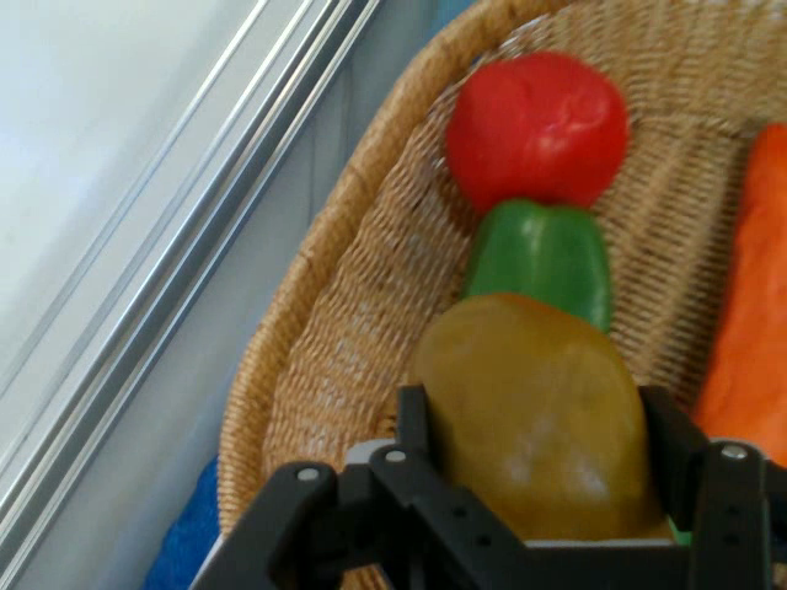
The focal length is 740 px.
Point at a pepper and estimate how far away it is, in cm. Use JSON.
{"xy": [542, 257], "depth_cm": 28.4}
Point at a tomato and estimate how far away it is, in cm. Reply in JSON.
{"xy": [537, 129], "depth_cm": 28.2}
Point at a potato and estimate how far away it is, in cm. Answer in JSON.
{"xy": [535, 418], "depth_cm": 15.2}
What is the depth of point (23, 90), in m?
0.438
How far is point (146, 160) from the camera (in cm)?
47.0
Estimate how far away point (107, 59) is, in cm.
45.8
